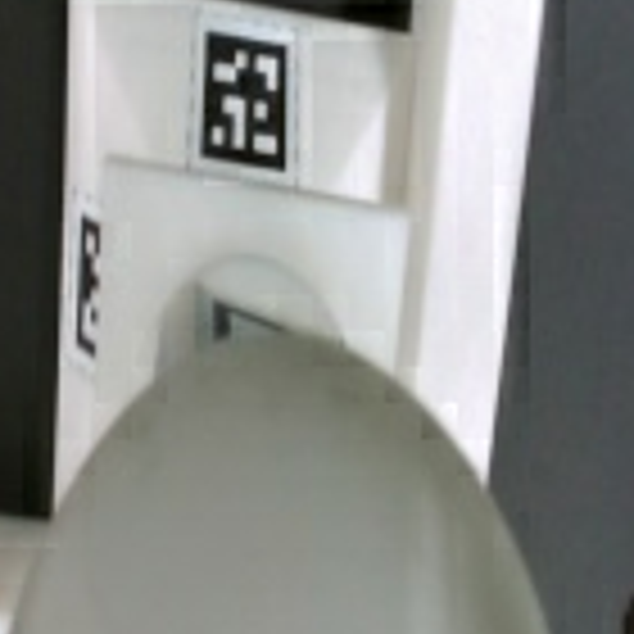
Comparing the surface at (120, 201) with the surface at (43, 206), the object at greater depth is the surface at (43, 206).
The surface at (33, 2) sits 0.172 meters from the camera.
Relative to the camera, the surface at (11, 346) sits at a depth of 0.184 meters.
